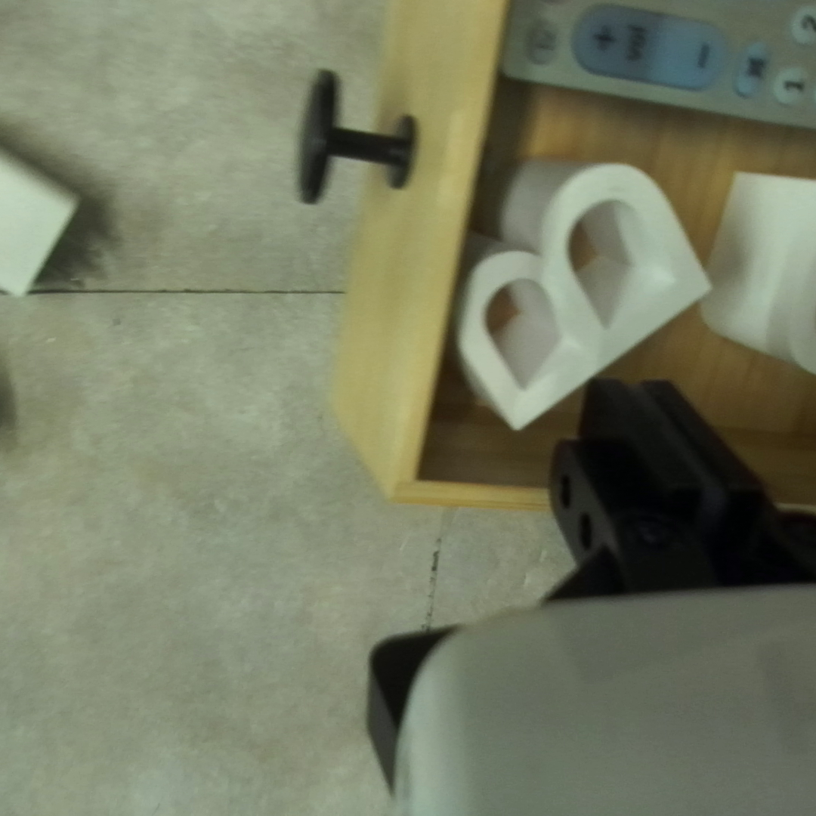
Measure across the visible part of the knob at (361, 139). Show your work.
Actual size ≈ 2.7 cm
Opposite edges: (300, 136), (414, 142)
Size in the image = √((414 - 300)² + (142 - 136)²) = 114 px
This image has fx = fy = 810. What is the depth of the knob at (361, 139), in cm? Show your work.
Depth = focal length × actual size / size in the image = 810 × 2.7 / 114 = 19.2 cm
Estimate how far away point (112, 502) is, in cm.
33.1
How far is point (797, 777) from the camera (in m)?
0.064
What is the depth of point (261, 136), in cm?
29.5
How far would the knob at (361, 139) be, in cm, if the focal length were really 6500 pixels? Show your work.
Depth = focal length × actual size / size in the image = 6500 × 2.7 / 114 = 153.9 cm
